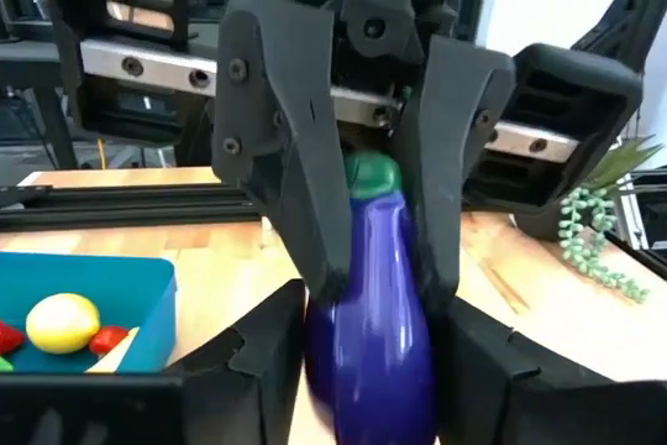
[request] For alignment with the lemon located at (63,319), is a rightward move of the end effector required?
Options: Yes | No
[reply] No
[request] What distance along the pointing axis separates the jaws from the lemon located at (63,319)?
Options: 0.232m | 0.142m | 0.381m
[reply] 0.142m
[request] fingertips—the purple eggplant located at (371,377) distance?
Options: 0.076m | 0.038m | 0.054m
[reply] 0.038m
